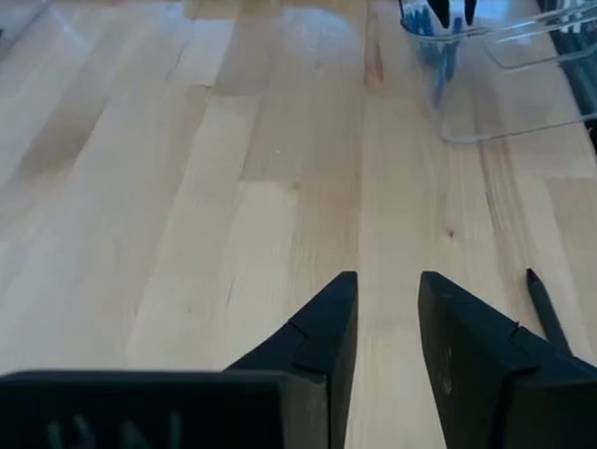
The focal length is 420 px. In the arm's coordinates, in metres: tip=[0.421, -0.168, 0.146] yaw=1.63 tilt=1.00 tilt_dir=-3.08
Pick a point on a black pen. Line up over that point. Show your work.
Black pen: at (545, 307)
Spot straight below the gripper: (370, 421)
Offset right in the picture ≈ 0.111 m
Offset up in the picture ≈ 0.065 m
Picture right, in the arm's axes = (cos(yaw), sin(yaw)) = (cos(1.63), sin(1.63)) = (-0.059, 0.998)
Picture up, in the arm's axes = (-sin(yaw), cos(yaw)) = (-0.998, -0.059)
Move = offset right × picture right + offset up × picture up = 0.111 × (-0.059, 0.998) + 0.065 × (-0.998, -0.059) = (-0.071, 0.107) m
Goal = tip + move = (0.421, -0.168) + (-0.071, 0.107) = (0.350, -0.061) m
Length of the move = √((-0.071)² + 0.107²) = 0.128 m
Already lined up (within 0.02 m)? 0.128 ≥ 0.02, so no
